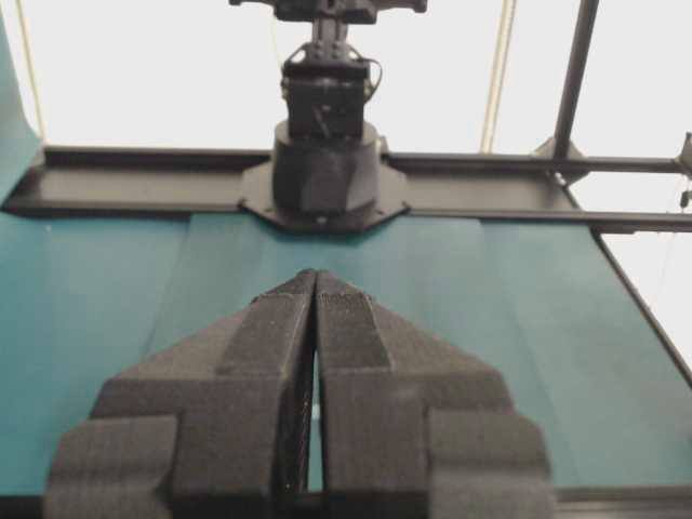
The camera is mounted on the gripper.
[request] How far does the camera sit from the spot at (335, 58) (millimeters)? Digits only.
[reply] 570
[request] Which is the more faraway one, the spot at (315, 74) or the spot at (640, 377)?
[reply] spot at (315, 74)
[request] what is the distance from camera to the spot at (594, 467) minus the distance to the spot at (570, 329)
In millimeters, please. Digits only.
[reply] -116
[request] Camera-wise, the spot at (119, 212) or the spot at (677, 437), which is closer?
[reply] spot at (677, 437)
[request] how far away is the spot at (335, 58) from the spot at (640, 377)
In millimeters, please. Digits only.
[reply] 339
